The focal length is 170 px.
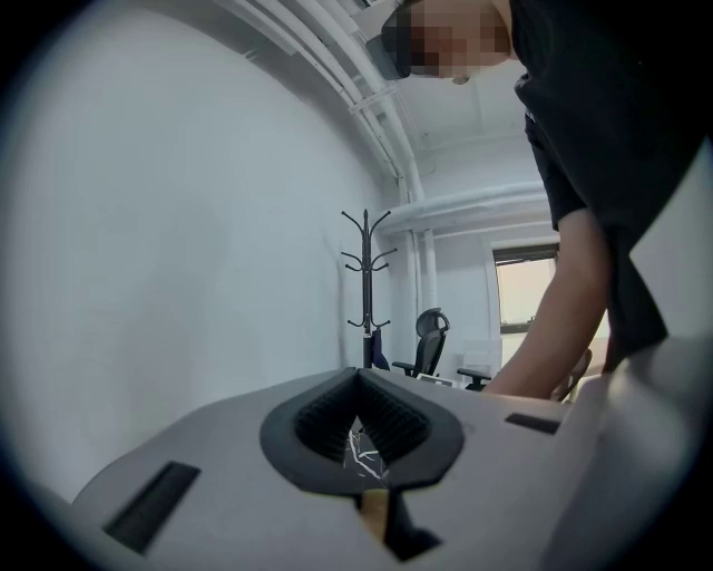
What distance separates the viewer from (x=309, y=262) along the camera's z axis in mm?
935

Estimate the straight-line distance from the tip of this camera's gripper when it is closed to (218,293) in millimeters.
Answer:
663

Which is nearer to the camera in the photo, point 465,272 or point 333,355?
point 333,355

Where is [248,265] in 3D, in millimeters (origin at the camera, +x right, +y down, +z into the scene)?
(-449, -87, 637)

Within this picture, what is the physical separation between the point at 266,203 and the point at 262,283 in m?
0.393

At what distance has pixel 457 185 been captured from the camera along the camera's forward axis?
60.83 inches

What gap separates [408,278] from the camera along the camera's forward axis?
172.4 cm

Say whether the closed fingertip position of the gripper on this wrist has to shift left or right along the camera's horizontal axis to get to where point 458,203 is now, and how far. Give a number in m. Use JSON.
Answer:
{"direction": "right", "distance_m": 0.885}

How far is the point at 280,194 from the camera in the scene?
0.776 metres

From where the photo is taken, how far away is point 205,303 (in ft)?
1.571

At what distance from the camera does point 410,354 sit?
1.638 meters

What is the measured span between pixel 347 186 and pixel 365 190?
1.297 feet

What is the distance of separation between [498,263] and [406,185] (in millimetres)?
1431

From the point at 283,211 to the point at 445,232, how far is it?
5.594 ft

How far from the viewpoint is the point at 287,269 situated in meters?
0.810

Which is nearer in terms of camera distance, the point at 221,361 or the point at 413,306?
the point at 221,361

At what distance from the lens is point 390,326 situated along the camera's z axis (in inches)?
75.12

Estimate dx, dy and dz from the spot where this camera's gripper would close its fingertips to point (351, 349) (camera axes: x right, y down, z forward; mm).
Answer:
(-39, 421, 1105)

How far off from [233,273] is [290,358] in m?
0.478

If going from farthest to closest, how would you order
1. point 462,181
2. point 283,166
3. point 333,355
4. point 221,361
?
point 462,181 → point 333,355 → point 283,166 → point 221,361

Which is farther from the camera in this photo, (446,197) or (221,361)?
(446,197)

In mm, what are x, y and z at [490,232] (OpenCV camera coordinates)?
(1480, -593, 1504)

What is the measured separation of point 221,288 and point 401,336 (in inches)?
66.32

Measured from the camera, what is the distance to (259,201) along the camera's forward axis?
676 mm

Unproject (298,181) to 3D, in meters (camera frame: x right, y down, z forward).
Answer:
(-0.346, -0.633, 0.883)

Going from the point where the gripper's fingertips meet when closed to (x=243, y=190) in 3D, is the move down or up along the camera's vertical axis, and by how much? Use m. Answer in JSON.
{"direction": "up", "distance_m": 0.484}

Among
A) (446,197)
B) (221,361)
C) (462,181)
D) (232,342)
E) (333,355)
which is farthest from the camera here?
(462,181)
